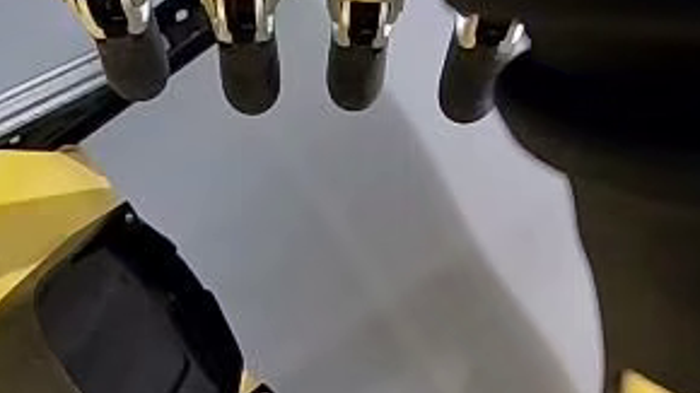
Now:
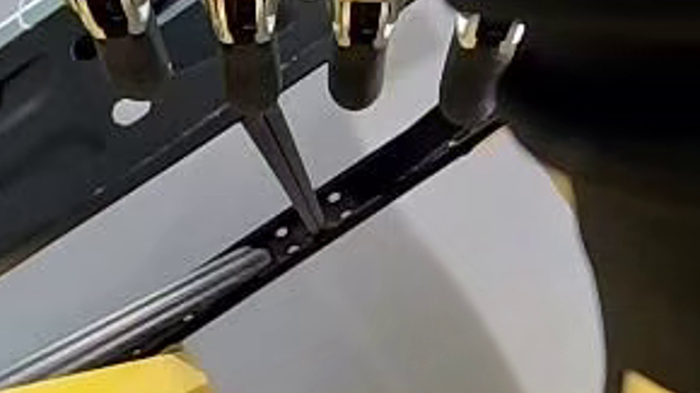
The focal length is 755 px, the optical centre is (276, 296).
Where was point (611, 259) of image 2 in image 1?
on the gripper
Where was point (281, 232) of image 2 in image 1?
[180, 15]
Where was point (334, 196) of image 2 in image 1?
out of view
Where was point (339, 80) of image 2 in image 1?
on the gripper
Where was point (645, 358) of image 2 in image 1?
on the gripper
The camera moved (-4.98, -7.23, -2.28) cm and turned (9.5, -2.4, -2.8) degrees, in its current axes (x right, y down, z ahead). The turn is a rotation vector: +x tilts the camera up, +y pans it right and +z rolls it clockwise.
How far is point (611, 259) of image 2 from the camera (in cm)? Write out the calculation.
Match in image 1: it moves with the camera, so can't triangulate
Depth ≈ 6.0 cm
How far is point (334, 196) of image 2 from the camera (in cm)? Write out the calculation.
Match in image 1: out of view, so can't triangulate
Depth ≈ 65.2 cm
